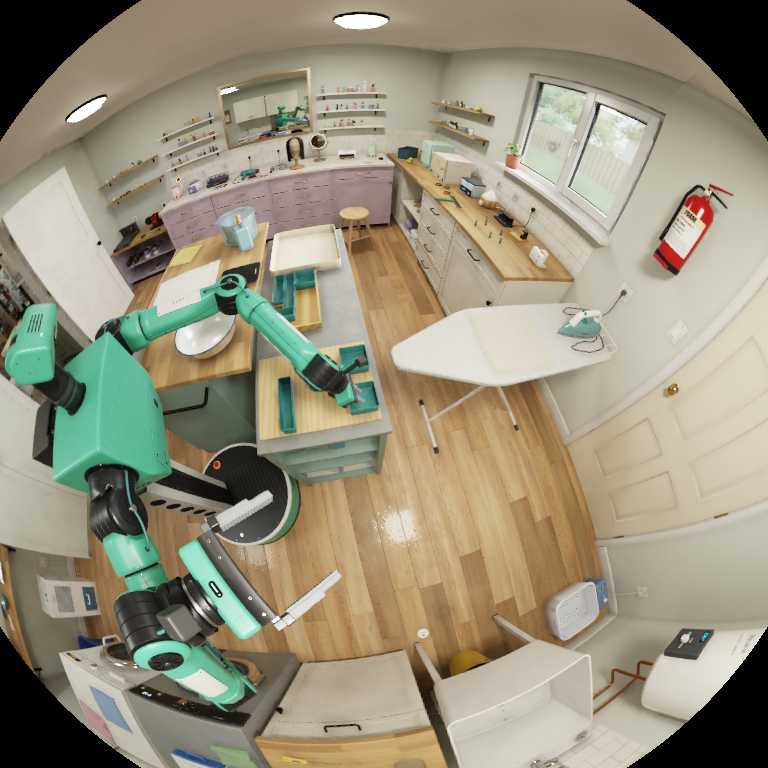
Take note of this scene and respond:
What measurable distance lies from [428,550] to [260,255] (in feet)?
6.305

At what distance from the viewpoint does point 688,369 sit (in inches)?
27.84

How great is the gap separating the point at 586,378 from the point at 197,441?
2.498 meters

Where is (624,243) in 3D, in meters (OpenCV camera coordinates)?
(1.278, -0.747, 0.915)

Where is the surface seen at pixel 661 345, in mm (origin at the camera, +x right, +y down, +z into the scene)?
(1387, -192, 854)

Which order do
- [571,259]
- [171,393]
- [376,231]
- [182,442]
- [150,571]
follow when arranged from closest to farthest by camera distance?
[150,571] < [171,393] < [571,259] < [182,442] < [376,231]

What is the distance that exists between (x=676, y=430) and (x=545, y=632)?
1.486m

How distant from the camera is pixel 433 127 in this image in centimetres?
226.6

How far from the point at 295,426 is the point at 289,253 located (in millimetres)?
1057

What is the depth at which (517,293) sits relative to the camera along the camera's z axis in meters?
1.411

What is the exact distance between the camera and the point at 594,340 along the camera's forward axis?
42.01 inches

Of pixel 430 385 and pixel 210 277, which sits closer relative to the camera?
pixel 210 277

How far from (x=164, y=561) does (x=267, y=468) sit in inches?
46.17

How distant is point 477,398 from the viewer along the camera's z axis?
6.194ft

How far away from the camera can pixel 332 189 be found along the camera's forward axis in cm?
238.1

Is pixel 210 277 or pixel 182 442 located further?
pixel 182 442

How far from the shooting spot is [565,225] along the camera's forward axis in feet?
4.213

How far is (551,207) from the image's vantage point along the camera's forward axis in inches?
52.63

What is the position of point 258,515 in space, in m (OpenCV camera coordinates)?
(-0.642, 0.672, 1.188)

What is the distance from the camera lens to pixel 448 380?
195.0 centimetres

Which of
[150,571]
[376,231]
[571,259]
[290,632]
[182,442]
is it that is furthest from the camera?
[376,231]

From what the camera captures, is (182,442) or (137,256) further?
(137,256)

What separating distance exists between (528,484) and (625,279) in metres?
1.411
